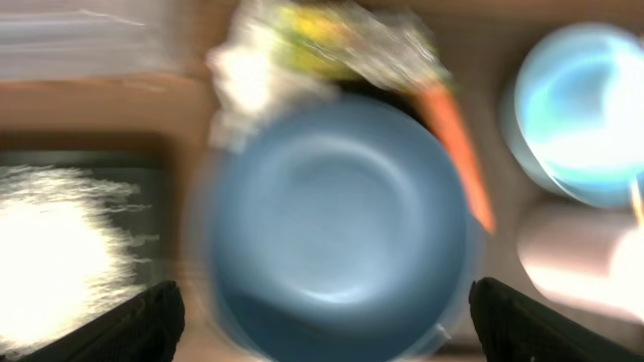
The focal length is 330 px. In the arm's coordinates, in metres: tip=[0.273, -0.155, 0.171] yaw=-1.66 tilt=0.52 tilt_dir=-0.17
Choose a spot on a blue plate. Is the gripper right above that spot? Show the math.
Blue plate: pixel (340, 256)
Going straight down, the gripper lands at: (314, 235)
Offset right in the picture ≈ 0.022 m
Offset up in the picture ≈ -0.017 m
Picture right, in the arm's axes = (cos(yaw), sin(yaw)) = (cos(-1.66), sin(-1.66)) = (-0.089, -0.996)
Picture up, in the arm's axes = (-sin(yaw), cos(yaw)) = (0.996, -0.089)
Move = offset right × picture right + offset up × picture up = 0.022 × (-0.089, -0.996) + (-0.017) × (0.996, -0.089) = (-0.019, -0.020) m
Goal = tip + move = (0.273, -0.155) + (-0.019, -0.020) = (0.254, -0.175) m
Length of the move = √((-0.019)² + (-0.020)²) = 0.028 m
Lined up (within 0.02 m)? 0.028 ≥ 0.02, so no
